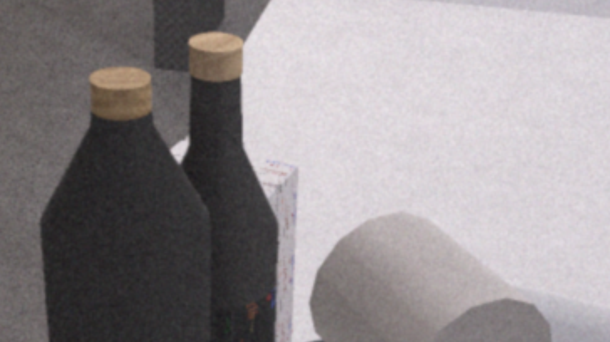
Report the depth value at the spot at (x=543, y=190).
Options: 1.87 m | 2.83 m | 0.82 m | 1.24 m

1.24 m

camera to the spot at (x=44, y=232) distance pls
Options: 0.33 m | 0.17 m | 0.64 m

0.64 m

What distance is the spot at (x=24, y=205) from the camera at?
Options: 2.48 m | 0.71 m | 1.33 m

2.48 m

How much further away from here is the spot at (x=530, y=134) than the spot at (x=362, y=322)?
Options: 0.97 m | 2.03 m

0.97 m

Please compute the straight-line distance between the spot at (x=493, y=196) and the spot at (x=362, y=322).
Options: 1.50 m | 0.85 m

0.85 m

